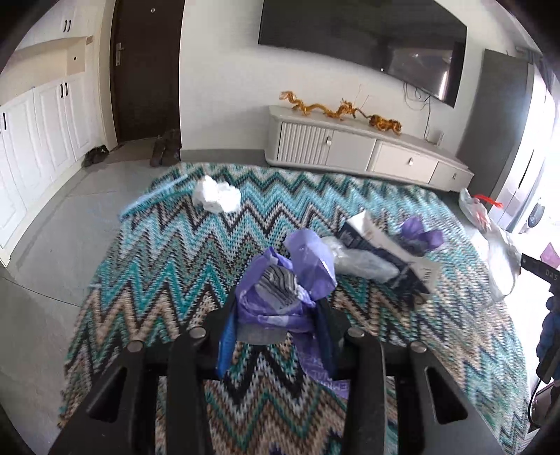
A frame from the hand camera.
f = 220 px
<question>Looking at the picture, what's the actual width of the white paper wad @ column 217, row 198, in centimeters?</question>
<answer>About 6.2 cm.</answer>
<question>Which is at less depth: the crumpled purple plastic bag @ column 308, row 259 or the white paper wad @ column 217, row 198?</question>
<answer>The crumpled purple plastic bag is closer to the camera.</answer>
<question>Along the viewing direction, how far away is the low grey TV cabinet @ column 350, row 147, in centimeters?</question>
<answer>113.8 cm from the camera.</answer>
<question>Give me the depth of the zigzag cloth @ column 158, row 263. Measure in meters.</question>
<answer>It's roughly 0.197 m from the lens.</answer>
